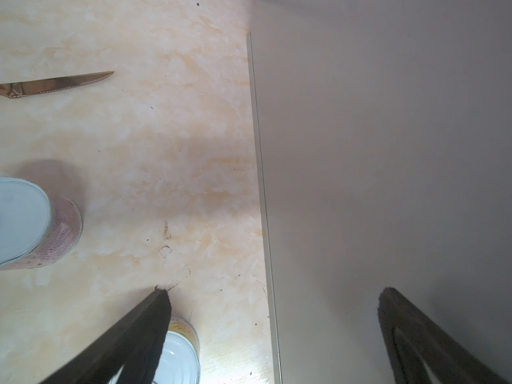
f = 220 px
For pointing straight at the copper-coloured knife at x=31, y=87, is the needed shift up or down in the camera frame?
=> Up.
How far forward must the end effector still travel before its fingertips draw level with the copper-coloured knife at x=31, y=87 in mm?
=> 245 millimeters.
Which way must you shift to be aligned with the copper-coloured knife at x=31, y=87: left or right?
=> Left.
